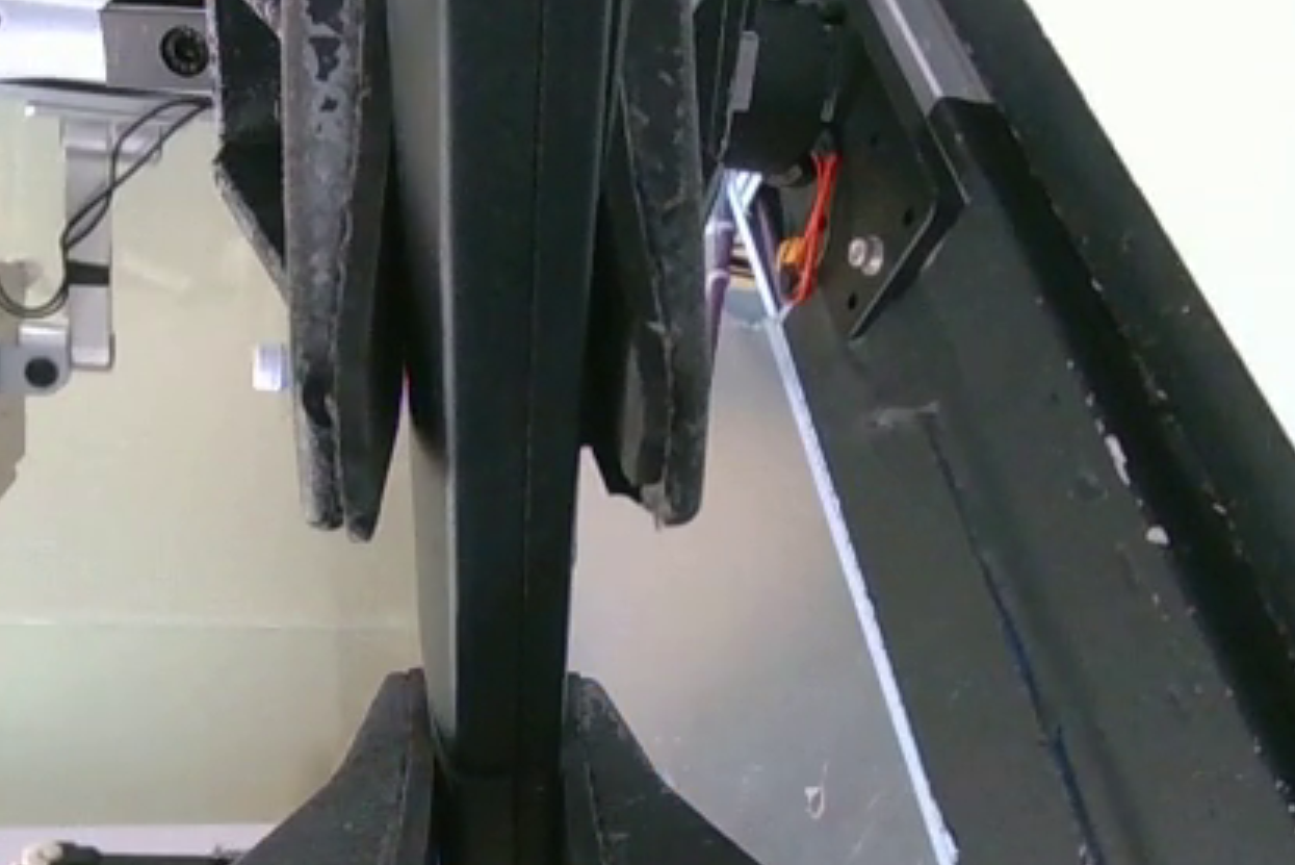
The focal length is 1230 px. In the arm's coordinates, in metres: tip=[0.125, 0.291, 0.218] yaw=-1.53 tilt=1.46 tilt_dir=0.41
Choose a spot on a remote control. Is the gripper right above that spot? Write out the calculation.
Remote control: at (497, 254)
Where the gripper would land: right of the picture
Error right in the picture: about 0.073 m (as if seen from straight overhead; perspective puts the point's pixel left of the landing spot)
Error up in the picture: about 0.015 m
Picture right, in the arm's axes = (cos(yaw), sin(yaw)) = (cos(-1.53), sin(-1.53)) = (0.041, -0.999)
Picture up, in the arm's axes = (-sin(yaw), cos(yaw)) = (0.999, 0.041)
Move = error right * picture right + error up * picture up = 0.073 * (0.041, -0.999) + 0.015 * (0.999, 0.041) = (0.018, -0.072) m
Goal = tip + move = (0.125, 0.291) + (0.018, -0.072) = (0.143, 0.219) m
Distance to move = sqrt(0.018^2 + (-0.072)^2) = 0.074 m
Lined up (within 0.02 m)? 0.074 >= 0.02, so no
